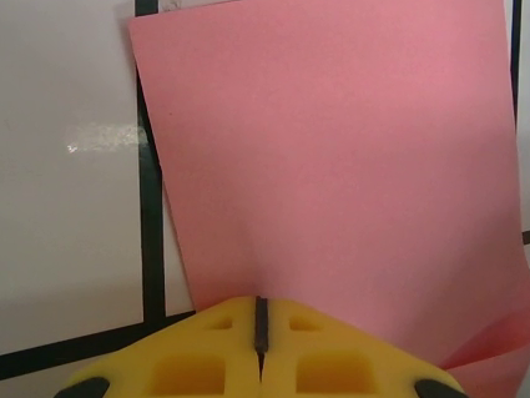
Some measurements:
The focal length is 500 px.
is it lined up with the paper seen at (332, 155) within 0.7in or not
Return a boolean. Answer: False
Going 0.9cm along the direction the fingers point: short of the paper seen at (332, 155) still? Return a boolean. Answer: True
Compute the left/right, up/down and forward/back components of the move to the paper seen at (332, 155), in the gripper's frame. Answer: 0.6in right; 1.0in up; 0.9in forward
